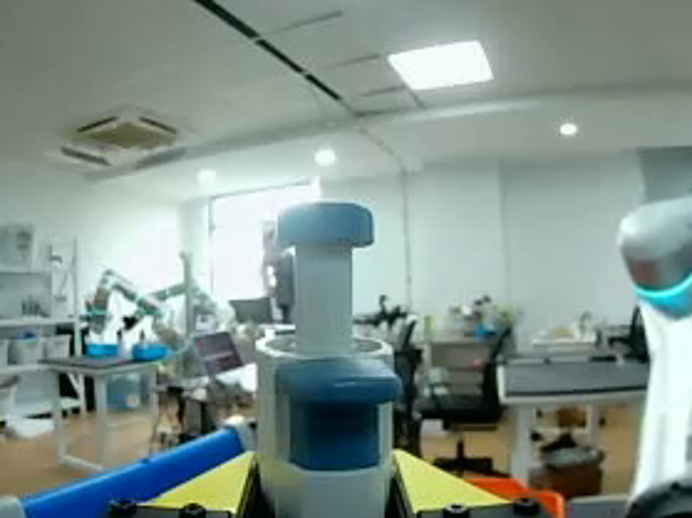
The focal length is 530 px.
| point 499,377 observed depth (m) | 2.3 |
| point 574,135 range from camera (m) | 4.6 |
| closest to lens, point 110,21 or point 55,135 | point 110,21 |
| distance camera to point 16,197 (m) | 4.4 |
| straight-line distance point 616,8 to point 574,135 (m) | 2.2 |
